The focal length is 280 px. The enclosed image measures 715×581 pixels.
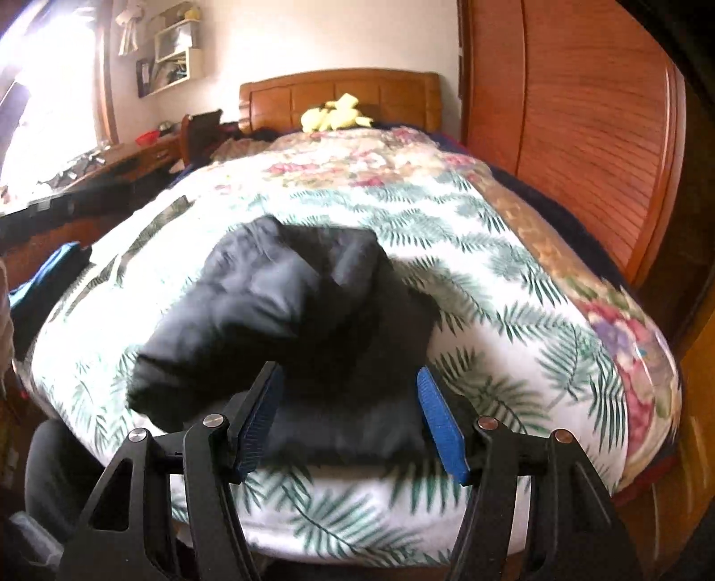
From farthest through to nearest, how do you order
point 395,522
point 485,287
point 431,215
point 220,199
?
point 220,199 → point 431,215 → point 485,287 → point 395,522

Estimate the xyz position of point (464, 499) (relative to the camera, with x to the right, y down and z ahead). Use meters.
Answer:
(0.088, 0.155, 0.154)

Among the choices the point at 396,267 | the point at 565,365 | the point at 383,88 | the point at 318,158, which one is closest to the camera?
the point at 565,365

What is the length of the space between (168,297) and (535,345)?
1.688 feet

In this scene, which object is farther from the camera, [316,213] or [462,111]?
[462,111]

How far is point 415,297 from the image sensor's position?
13.76 inches

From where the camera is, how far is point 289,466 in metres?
0.190

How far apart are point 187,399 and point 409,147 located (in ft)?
4.587

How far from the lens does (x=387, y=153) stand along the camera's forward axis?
110.8 centimetres

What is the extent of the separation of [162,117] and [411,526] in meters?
2.778

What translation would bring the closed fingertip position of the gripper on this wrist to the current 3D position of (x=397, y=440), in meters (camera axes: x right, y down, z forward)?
(0.031, 0.060, 0.035)

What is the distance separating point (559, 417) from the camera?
0.174 metres

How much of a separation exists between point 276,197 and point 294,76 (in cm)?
146.5

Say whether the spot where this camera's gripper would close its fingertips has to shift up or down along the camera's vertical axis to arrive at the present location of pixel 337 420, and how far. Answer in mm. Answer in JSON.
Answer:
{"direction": "down", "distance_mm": 52}

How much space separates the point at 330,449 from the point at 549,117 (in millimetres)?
998

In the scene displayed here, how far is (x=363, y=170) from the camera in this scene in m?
0.879

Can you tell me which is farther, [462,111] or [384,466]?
[462,111]

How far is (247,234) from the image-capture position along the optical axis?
1.163ft

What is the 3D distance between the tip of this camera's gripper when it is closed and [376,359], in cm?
10.0

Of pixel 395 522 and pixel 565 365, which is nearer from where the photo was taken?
pixel 395 522

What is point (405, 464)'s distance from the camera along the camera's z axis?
0.184 metres

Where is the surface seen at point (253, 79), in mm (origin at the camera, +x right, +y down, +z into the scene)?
(-716, -1610, 1480)

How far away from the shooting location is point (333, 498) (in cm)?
17.2

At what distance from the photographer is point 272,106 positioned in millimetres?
1551

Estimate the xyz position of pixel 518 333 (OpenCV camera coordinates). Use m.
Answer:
(0.190, 0.041, 0.266)

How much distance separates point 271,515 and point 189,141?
1.617 meters

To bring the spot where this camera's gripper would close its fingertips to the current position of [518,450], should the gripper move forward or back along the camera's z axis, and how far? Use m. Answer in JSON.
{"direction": "back", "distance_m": 0.072}
